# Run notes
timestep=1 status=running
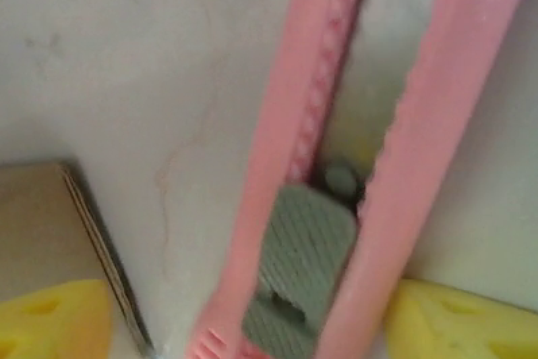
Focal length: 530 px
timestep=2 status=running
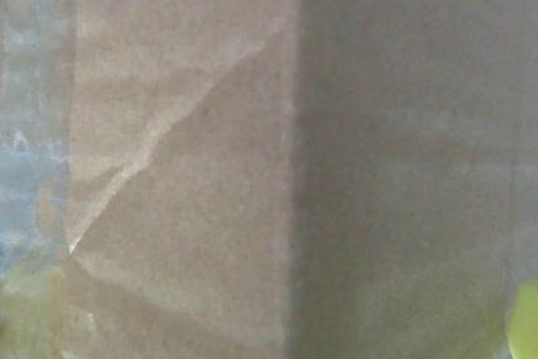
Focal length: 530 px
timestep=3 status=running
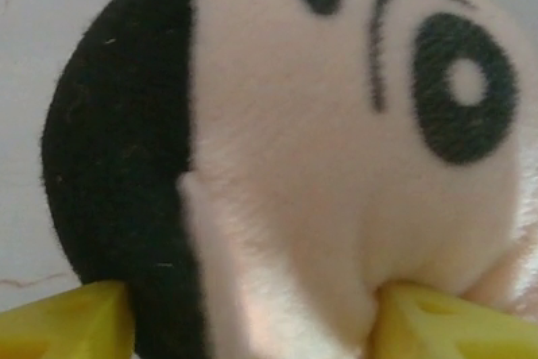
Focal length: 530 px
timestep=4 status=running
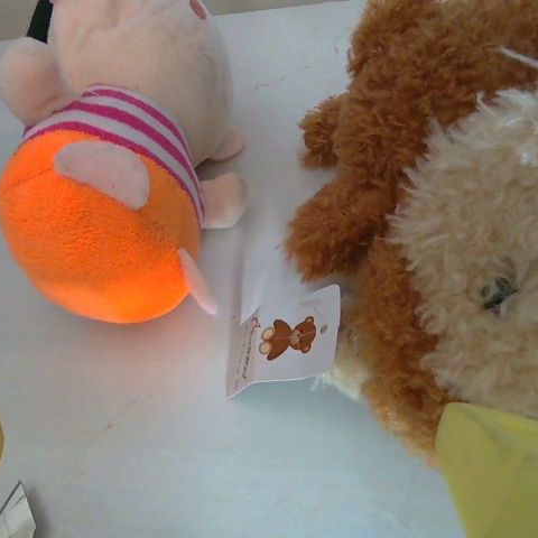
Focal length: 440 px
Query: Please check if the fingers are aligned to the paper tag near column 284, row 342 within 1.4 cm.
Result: No
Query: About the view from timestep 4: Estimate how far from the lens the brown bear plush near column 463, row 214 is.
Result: 9.6 cm
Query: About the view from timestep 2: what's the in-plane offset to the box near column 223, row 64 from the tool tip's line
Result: 0.4 cm to the left and 5.0 cm up
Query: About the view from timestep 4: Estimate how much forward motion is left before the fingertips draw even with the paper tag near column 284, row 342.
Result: 5.1 cm
